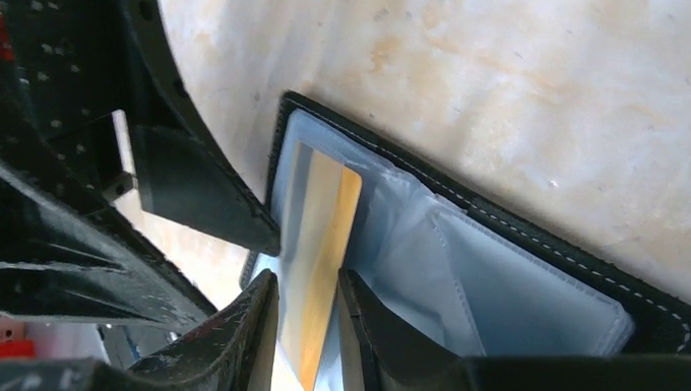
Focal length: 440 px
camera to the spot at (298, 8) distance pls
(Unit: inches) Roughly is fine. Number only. 8
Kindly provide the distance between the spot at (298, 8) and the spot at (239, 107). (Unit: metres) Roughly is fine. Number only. 0.06
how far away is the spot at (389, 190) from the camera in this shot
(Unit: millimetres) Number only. 151
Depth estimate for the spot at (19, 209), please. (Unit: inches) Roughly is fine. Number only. 6
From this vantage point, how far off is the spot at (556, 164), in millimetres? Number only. 118
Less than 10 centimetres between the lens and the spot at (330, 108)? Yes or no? no
